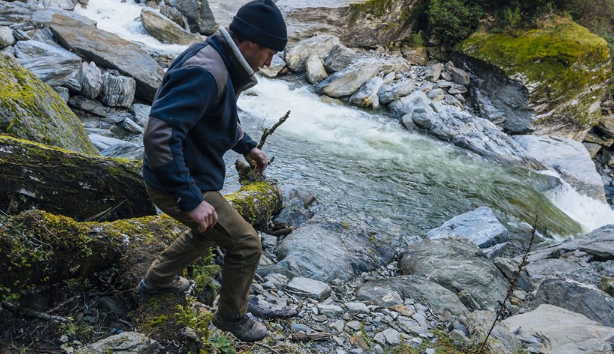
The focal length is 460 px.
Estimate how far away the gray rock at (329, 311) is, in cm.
444.1
